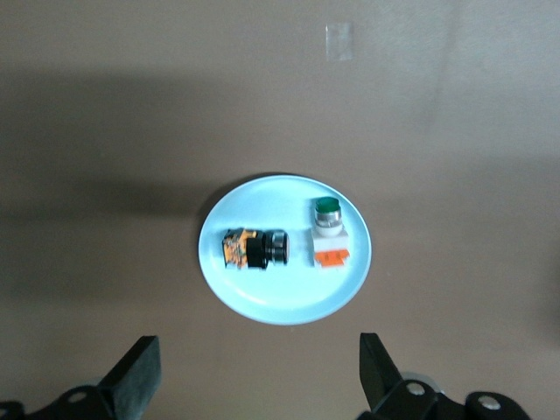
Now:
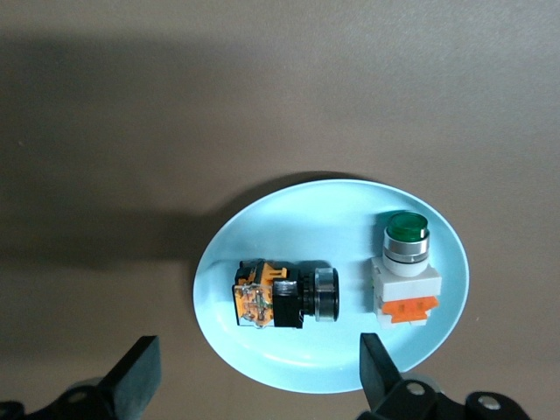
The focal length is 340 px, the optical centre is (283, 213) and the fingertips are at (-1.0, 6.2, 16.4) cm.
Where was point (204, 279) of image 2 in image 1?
[205, 238]
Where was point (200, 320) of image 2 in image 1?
[202, 265]
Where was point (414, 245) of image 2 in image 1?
[331, 215]
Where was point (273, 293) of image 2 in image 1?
[246, 246]
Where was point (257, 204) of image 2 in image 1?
[238, 189]
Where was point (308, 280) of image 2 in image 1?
[268, 239]
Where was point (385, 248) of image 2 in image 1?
[315, 219]
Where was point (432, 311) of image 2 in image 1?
[346, 259]
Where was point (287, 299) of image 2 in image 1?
[255, 250]
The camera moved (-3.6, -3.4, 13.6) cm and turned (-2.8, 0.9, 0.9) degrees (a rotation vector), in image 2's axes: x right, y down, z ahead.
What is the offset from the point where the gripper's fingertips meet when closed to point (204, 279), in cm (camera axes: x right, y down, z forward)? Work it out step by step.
Match in image 1: (205, 238)
Lens distortion: small
With the camera's turn undone = (205, 238) rotated by (2.8, -0.9, -0.9) degrees = (200, 223)
Disparity in y = 223 - 279 = -56 px
Pixels from centre = 223 - 213 = 10 px
Depth = (focal length · move down - pixels from centre · move ahead) / disparity = (340 · (-3.4) - 10 · 13.6) / (-56) = (-1156 - 136) / (-56) = -1292 / (-56) = 23.1 cm
Right of the camera = (x - centre x) · depth / focal length = (204 - 283) · 23.1 / 340 = -5.4 cm
Down from the camera = (y - centre y) · depth / focal length = (279 - 213) · 23.1 / 340 = 4.5 cm
From the fingertips = (right, down, depth) - fingertips = (-5.4, 4.5, 23.1) - (-1.0, 6.2, 16.4) = (-4.4, -1.7, 6.7) cm
Between the fingers? no
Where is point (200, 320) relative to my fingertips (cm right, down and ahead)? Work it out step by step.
Match in image 1: (202, 265)
Lens distortion: small
With the camera's turn undone = (202, 265) rotated by (2.8, -0.9, -0.9) degrees = (198, 250)
Disparity in y = 250 - 320 = -70 px
Pixels from centre = 250 - 213 = 37 px
Depth = (focal length · move down - pixels from centre · move ahead) / disparity = (340 · (-3.4) - 37 · 13.6) / (-70) = (-1156 - 503.2) / (-70) = -1659.2 / (-70) = 23.7 cm
Right of the camera = (x - centre x) · depth / focal length = (200 - 283) · 23.7 / 340 = -5.8 cm
Down from the camera = (y - centre y) · depth / focal length = (320 - 213) · 23.7 / 340 = 7.5 cm
From the fingertips = (right, down, depth) - fingertips = (-5.8, 7.5, 23.7) - (-1.0, 6.2, 16.4) = (-4.8, 1.3, 7.3) cm
Between the fingers? no
